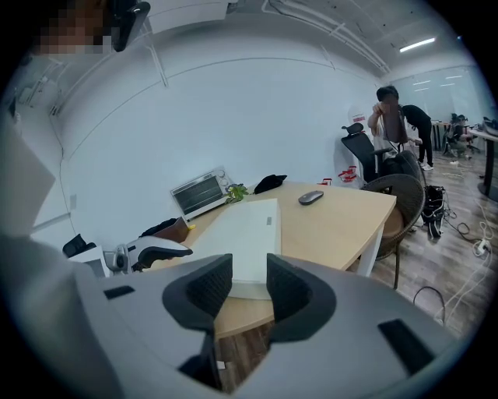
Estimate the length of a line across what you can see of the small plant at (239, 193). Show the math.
Physical span ≈ 9.3 cm
Endpoints: (227, 193), (247, 193)
Span in the image = 247 - 227 = 20 px
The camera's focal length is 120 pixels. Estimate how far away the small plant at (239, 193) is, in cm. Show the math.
Depth = focal length · physical span / span in the image = 120 · 9.3 / 20 = 55.8 cm
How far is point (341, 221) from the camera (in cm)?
25.2
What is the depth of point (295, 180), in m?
1.232
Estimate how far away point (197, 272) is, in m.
0.062
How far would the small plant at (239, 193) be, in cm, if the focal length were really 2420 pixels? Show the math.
Depth = focal length · physical span / span in the image = 2420 · 9.3 / 20 = 1125.3 cm
